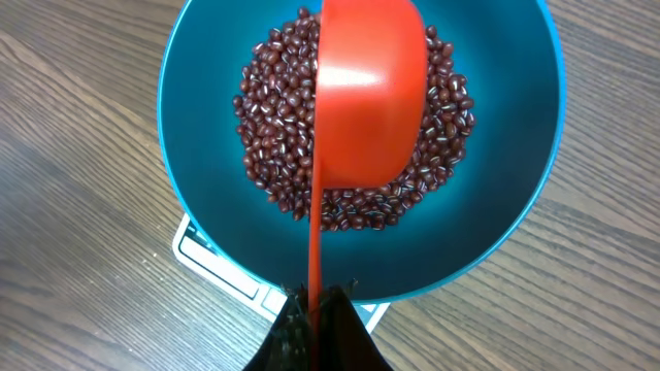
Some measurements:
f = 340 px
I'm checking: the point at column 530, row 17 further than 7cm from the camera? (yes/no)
Yes
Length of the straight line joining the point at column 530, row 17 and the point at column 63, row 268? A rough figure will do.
~36cm
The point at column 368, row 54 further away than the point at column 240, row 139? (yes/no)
No
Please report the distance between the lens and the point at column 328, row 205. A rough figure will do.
~19cm
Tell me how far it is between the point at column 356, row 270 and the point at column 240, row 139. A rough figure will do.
~10cm
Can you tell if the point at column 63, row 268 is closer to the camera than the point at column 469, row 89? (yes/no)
No
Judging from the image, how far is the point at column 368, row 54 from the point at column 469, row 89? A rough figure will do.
~10cm
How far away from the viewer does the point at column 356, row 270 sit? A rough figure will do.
~16cm
